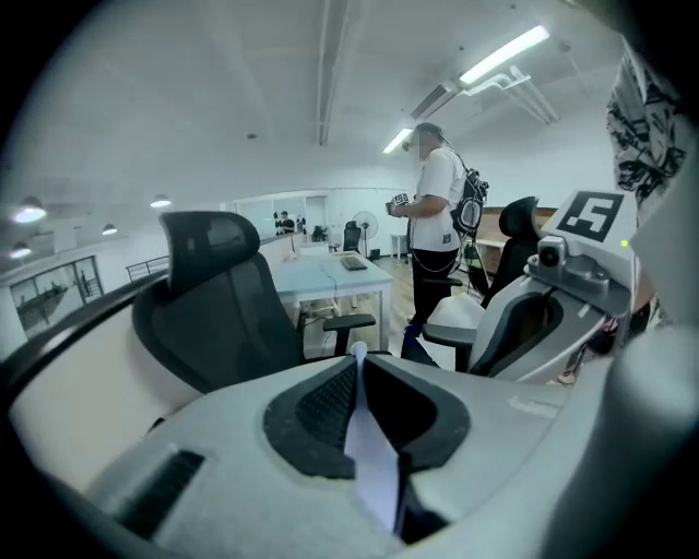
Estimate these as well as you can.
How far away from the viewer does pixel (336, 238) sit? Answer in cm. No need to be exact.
481 centimetres.
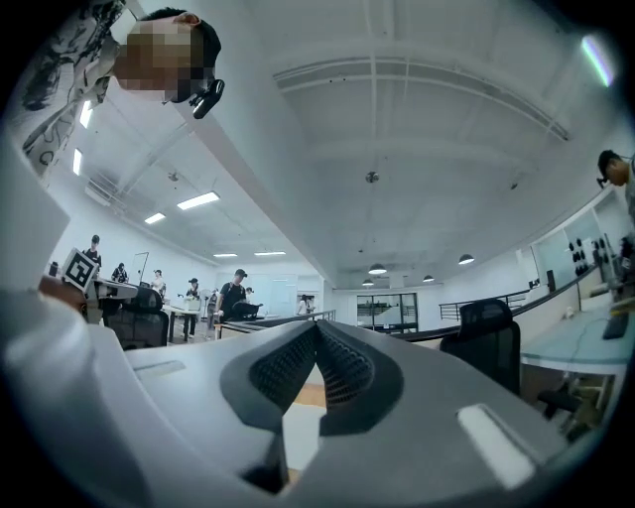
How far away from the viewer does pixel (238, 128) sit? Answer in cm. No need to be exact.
88 centimetres.
